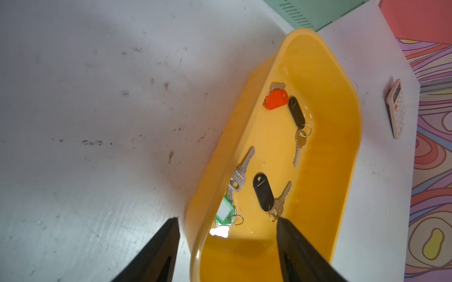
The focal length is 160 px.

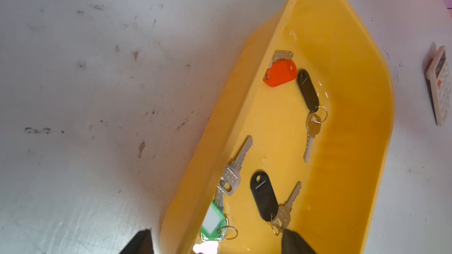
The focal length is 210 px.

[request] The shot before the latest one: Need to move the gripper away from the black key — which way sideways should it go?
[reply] Left.
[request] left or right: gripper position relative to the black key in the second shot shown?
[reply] Left.
